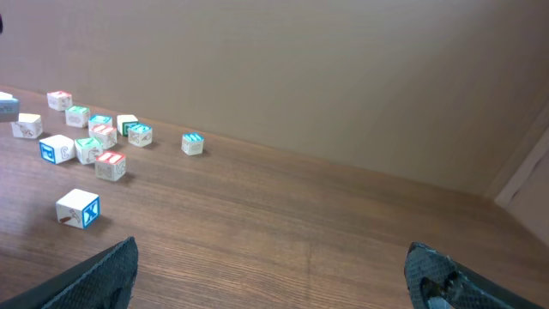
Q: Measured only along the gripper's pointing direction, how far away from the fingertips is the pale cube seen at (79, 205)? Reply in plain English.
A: Around 180 mm forward.
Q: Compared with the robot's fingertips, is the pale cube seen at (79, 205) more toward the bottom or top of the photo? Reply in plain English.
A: The pale cube seen at (79, 205) is closer to the top edge than the robot's fingertips.
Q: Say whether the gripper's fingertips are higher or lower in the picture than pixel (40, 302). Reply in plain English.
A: In the picture, the gripper's fingertips appear higher than pixel (40, 302).
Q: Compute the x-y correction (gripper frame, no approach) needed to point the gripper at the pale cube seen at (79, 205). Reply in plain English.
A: Move 214 mm to the left and 107 mm down.
